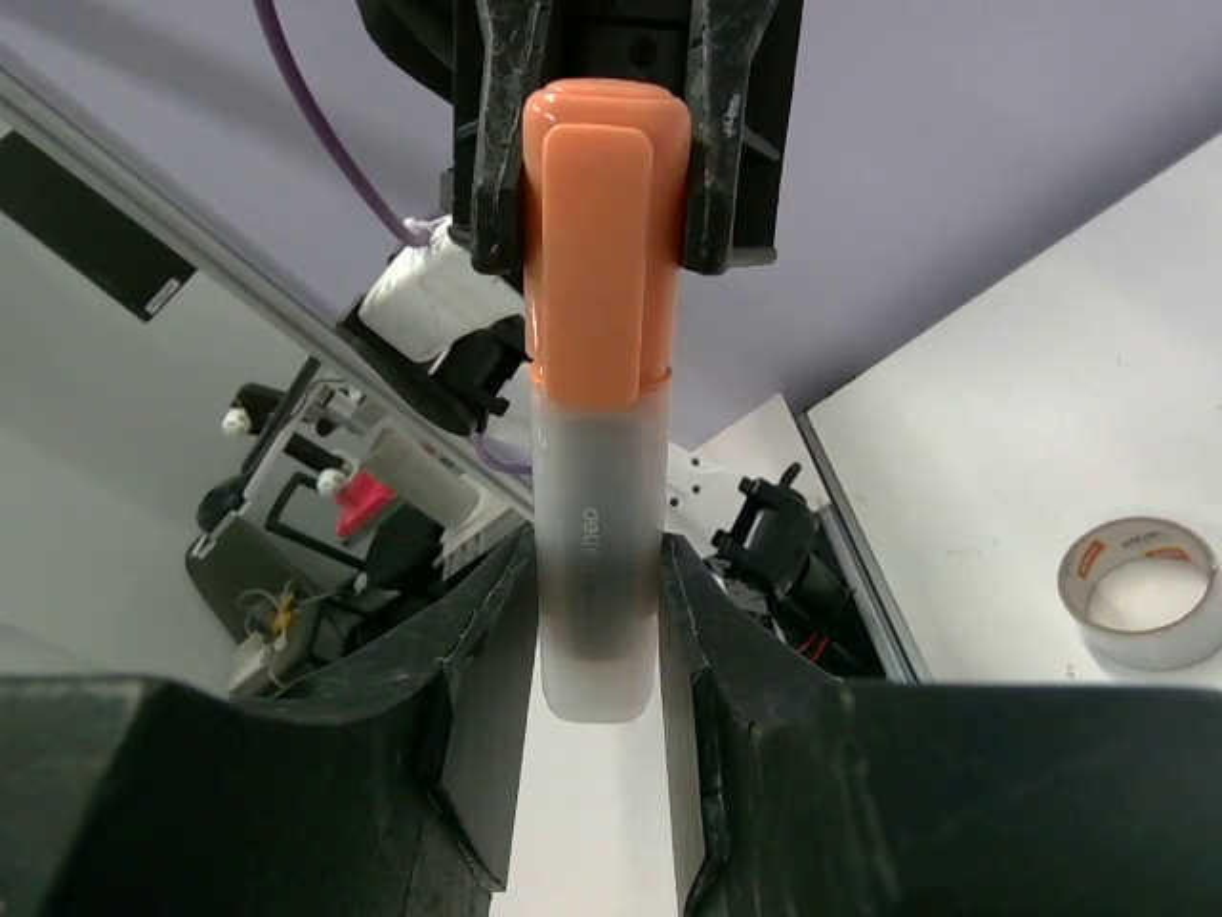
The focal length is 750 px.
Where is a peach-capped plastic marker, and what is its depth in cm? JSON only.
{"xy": [604, 142], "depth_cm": 9.7}
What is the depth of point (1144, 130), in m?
0.72
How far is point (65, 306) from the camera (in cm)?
215.7
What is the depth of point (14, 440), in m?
2.39
